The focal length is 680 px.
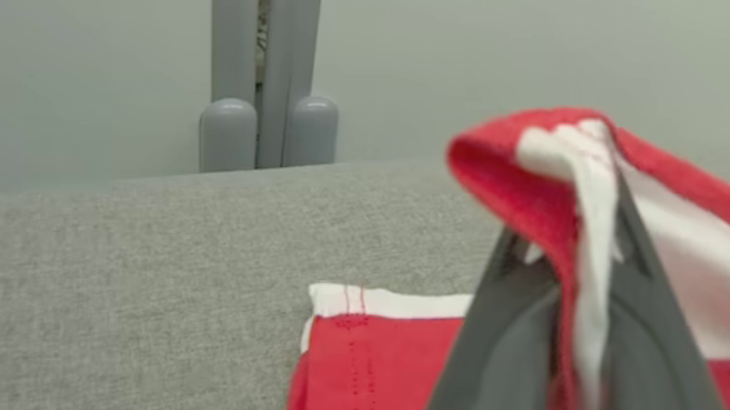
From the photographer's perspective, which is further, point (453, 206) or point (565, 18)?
point (565, 18)

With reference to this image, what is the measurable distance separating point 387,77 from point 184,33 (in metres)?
0.169

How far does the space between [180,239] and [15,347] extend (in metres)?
0.063

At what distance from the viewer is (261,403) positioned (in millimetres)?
210

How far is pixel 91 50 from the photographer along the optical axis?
529mm

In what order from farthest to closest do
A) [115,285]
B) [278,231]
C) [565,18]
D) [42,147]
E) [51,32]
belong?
[565,18] → [42,147] → [51,32] → [278,231] → [115,285]

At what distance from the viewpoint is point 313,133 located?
62.3cm

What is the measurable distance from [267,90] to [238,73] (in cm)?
3.1

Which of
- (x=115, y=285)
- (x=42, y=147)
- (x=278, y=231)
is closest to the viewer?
(x=115, y=285)

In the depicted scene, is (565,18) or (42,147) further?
(565,18)

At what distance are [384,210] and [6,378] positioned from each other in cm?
13.6

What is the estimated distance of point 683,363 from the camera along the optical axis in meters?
0.064

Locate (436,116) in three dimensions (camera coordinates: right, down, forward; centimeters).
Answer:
(6.9, -8.6, 66.3)

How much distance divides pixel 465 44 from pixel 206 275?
42.8 centimetres

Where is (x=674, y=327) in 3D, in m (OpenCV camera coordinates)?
(0.032, 0.013, 0.067)

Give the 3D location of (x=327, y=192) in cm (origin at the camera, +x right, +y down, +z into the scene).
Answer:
(-1.4, -0.6, 30.4)

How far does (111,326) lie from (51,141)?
37.5cm

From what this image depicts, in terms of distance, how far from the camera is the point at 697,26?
2.251 feet

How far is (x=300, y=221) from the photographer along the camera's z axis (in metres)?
0.283

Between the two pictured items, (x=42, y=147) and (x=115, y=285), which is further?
(x=42, y=147)

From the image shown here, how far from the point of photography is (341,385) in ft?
0.680

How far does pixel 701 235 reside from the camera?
10.5cm

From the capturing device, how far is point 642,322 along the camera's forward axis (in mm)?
69
